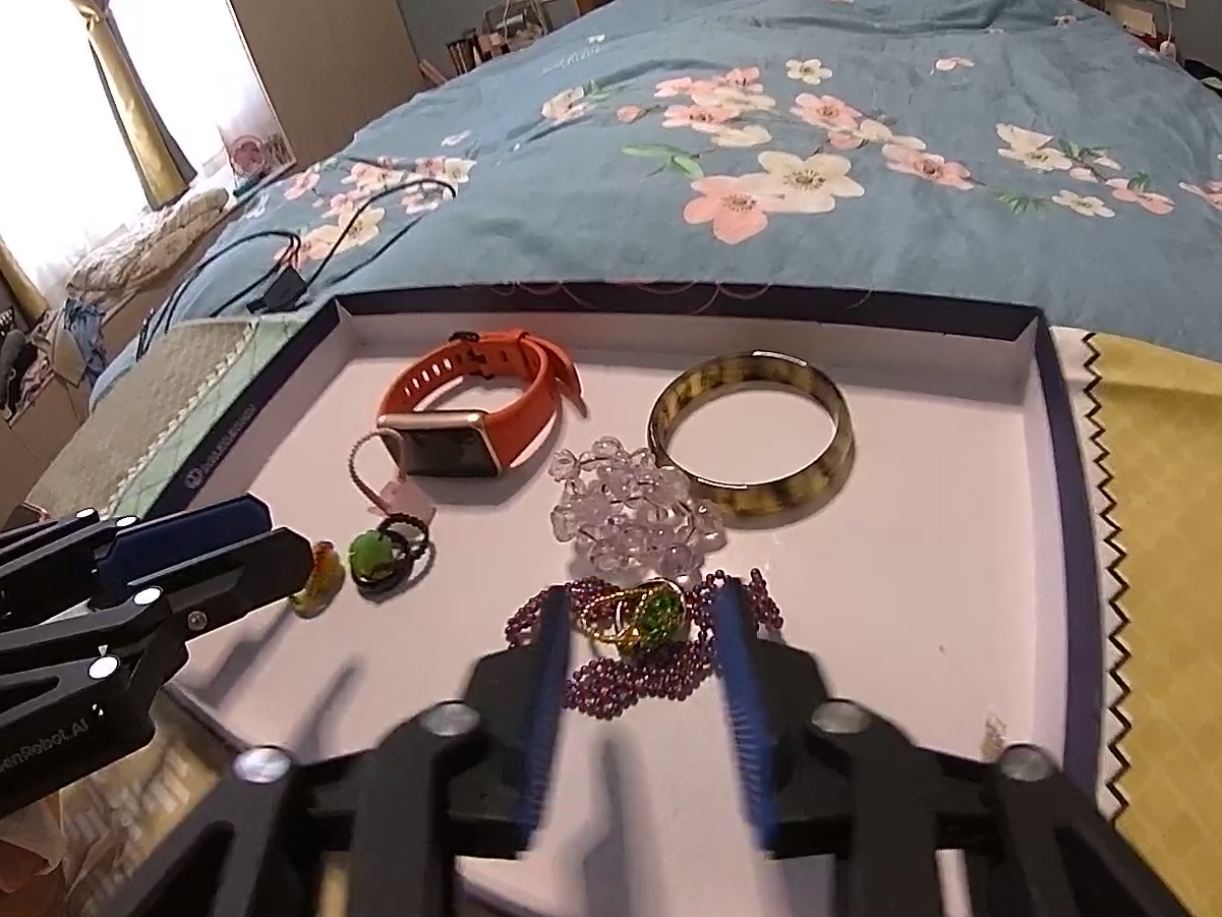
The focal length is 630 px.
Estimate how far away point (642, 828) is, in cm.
12.1
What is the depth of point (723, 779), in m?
0.126
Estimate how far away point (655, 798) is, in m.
0.126
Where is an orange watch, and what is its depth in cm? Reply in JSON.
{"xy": [435, 441], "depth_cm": 19.5}
